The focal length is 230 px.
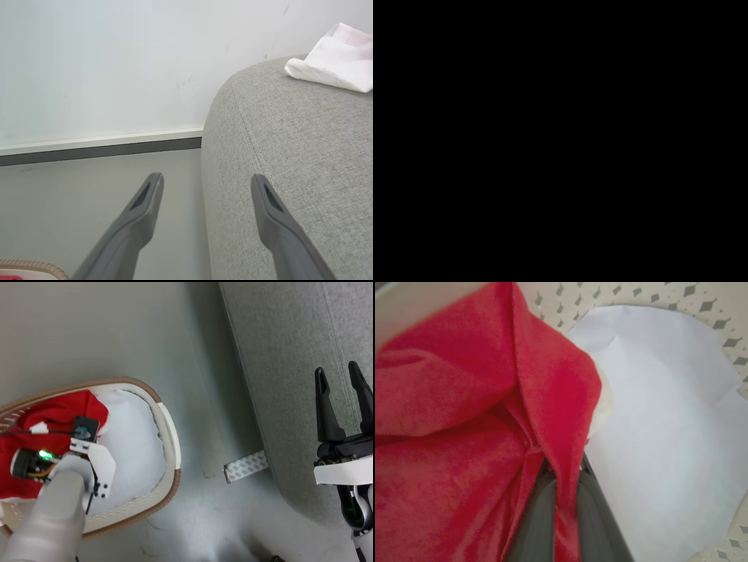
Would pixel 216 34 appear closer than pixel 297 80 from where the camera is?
No

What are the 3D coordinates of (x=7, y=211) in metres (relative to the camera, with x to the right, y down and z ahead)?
(-0.449, 0.181, 0.569)

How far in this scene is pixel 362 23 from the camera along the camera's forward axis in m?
0.47

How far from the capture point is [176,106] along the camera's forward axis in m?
0.60

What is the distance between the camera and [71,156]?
2.244 ft

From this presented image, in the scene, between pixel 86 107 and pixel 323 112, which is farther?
pixel 86 107

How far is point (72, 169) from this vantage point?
26.38 inches

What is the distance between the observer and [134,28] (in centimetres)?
48.9

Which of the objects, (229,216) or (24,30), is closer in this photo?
(229,216)

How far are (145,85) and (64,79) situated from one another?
0.18 meters

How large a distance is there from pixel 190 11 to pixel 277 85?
32.6 centimetres

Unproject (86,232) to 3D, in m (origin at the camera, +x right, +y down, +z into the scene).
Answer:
(-0.228, 0.212, 0.502)

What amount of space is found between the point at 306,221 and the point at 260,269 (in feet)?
0.14

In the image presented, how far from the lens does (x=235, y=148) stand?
0.678 feet

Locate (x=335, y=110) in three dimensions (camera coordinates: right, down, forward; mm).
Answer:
(120, -24, 170)

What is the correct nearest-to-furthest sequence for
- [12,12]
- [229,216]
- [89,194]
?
[229,216]
[12,12]
[89,194]

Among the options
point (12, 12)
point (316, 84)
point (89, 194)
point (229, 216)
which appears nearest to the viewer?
point (229, 216)

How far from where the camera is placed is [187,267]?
41.8 cm

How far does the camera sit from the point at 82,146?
0.65m

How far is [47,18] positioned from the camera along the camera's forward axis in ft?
1.56

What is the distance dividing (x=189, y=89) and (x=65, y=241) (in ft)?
1.49

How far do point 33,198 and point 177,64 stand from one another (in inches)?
19.87

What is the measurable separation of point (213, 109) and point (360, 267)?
239mm
